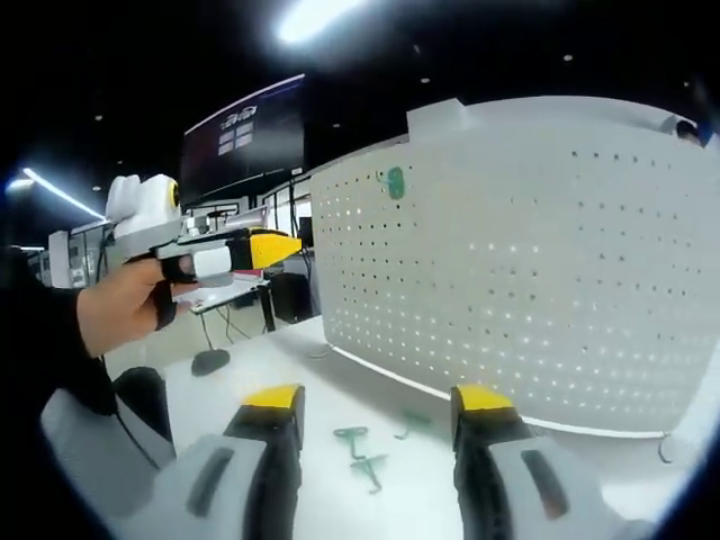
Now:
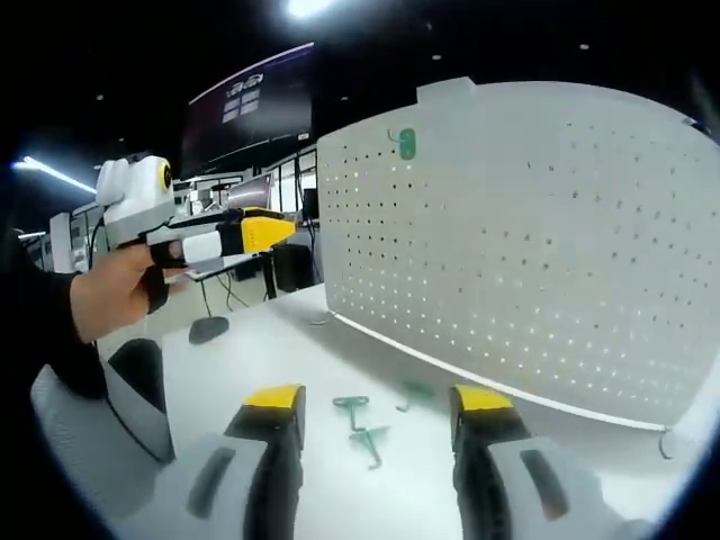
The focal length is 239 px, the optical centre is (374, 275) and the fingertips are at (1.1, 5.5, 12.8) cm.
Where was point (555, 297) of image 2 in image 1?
[543, 325]
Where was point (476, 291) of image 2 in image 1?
[466, 323]
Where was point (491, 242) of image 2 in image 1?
[478, 276]
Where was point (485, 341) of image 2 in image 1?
[478, 370]
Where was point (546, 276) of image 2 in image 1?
[533, 306]
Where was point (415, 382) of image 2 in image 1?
[413, 411]
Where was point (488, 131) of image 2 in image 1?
[474, 166]
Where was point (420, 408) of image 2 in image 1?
[418, 436]
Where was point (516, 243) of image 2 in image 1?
[503, 277]
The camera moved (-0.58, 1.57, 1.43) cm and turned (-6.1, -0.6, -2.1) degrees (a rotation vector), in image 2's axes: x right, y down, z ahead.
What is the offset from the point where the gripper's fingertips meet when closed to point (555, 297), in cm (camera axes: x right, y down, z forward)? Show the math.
In image 1: (543, 325)
Lens distortion: too large to triangulate
Estimated depth ~ 20.0 cm
Right of the camera ~ 19.2 cm
Down from the camera ~ 2.3 cm
From the fingertips = (right, down, depth) - fingertips = (19.2, 2.3, 20.0) - (1.1, 5.5, 12.8) = (18.1, -3.2, 7.2) cm
Between the fingers? no
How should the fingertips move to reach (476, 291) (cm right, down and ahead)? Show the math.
In image 1: (466, 323)
Lens distortion: too large to triangulate
Estimated depth ~ 26.8 cm
Right of the camera ~ 12.2 cm
Down from the camera ~ 1.9 cm
From the fingertips = (right, down, depth) - fingertips = (12.2, 1.9, 26.8) - (1.1, 5.5, 12.8) = (11.1, -3.6, 14.0) cm
Between the fingers? no
